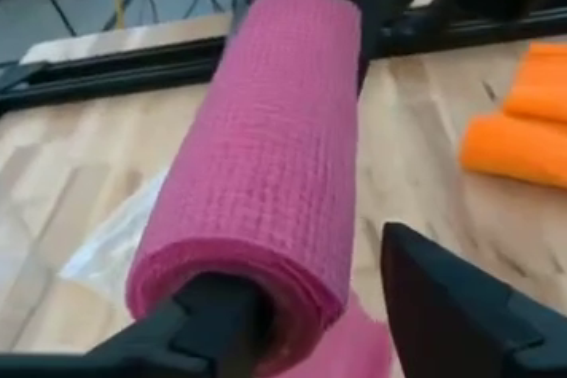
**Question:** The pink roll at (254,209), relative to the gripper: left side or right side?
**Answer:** Left.

